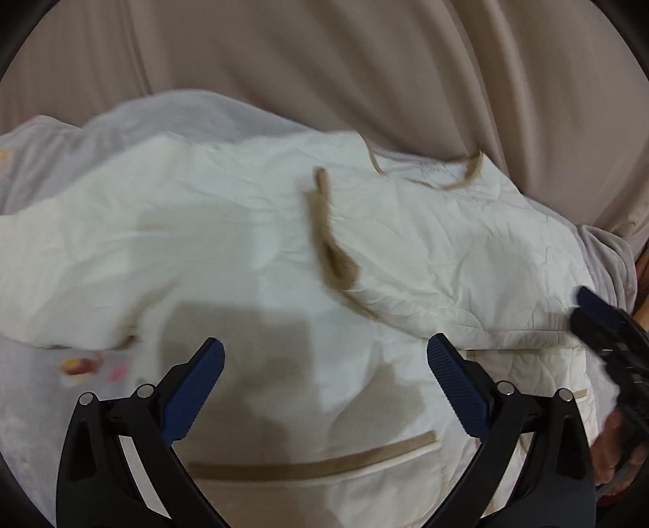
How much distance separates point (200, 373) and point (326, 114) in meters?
0.304

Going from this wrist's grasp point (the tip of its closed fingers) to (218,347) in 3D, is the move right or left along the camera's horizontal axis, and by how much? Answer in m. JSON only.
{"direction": "left", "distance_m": 0.048}

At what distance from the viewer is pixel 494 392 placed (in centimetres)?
6.1

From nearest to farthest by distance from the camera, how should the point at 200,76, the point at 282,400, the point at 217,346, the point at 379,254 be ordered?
the point at 217,346, the point at 282,400, the point at 379,254, the point at 200,76

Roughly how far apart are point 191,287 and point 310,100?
25.2 centimetres

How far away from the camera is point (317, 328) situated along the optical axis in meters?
0.157

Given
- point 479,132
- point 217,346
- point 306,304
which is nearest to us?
point 217,346

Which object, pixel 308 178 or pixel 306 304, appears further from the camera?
pixel 308 178

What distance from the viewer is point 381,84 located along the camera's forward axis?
8.83 inches

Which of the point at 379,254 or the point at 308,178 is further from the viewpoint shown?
the point at 308,178

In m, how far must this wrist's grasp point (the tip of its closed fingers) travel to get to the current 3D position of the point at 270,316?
0.041

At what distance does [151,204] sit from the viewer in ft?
0.538

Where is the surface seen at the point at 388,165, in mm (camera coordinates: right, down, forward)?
(84, -129, 295)

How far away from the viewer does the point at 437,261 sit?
198mm

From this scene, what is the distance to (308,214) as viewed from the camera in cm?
20.6

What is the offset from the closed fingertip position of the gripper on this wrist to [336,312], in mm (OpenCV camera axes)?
(9, -4, 36)

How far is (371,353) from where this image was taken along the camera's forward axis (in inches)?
6.14

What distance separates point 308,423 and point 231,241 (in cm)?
13.3

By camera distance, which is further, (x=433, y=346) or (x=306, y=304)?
(x=306, y=304)

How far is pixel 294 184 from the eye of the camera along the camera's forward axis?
8.64 inches

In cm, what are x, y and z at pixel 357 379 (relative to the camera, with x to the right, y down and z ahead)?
(2.1, 7.0, 14.4)

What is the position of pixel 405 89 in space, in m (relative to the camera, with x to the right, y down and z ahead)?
(0.095, -0.205, 0.224)

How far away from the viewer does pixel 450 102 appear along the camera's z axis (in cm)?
22.5

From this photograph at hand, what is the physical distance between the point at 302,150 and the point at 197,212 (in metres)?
0.131

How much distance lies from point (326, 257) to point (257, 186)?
9.2 cm

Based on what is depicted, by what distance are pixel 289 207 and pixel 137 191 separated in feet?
0.449

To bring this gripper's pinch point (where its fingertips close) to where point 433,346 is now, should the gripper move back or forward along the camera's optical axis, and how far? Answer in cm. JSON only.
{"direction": "back", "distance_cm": 2.7}
